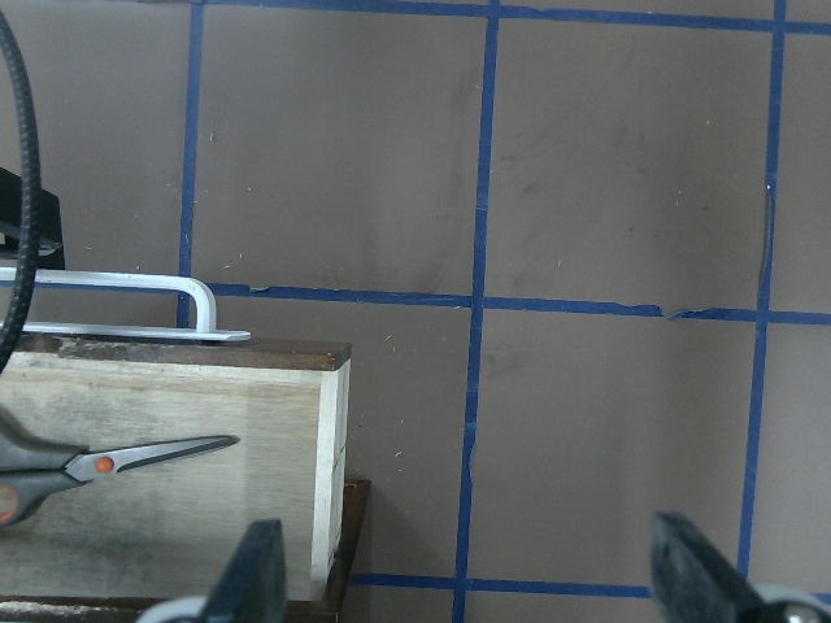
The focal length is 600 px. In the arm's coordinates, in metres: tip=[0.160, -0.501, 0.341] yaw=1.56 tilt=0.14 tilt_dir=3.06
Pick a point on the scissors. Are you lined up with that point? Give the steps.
Scissors: at (39, 467)
Where the gripper would land: (433, 395)
Offset right in the image ≈ -0.226 m
Offset up in the image ≈ -0.018 m
Image right, in the arm's axes = (cos(yaw), sin(yaw)) = (cos(1.56), sin(1.56)) = (0.011, 1.000)
Image up, in the arm's axes = (-sin(yaw), cos(yaw)) = (-1.000, 0.011)
Move = offset right × image right + offset up × image up = -0.226 × (0.011, 1.000) + (-0.018) × (-1.000, 0.011) = (0.016, -0.226) m
Target = tip + move = (0.160, -0.501) + (0.016, -0.226) = (0.176, -0.727) m
Length of the move = √(0.016² + (-0.226)²) = 0.227 m
Lined up (within 0.02 m)? 0.227 ≥ 0.02, so no
